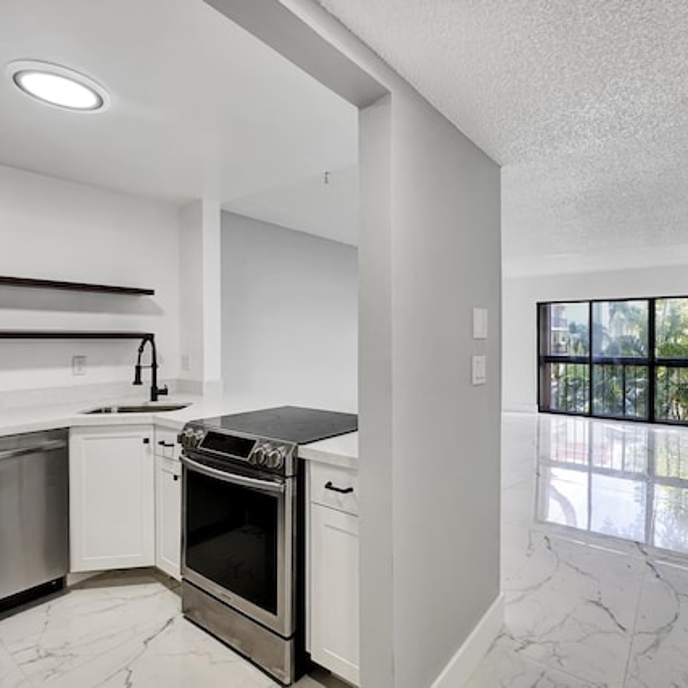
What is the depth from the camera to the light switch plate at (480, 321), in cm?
198.8
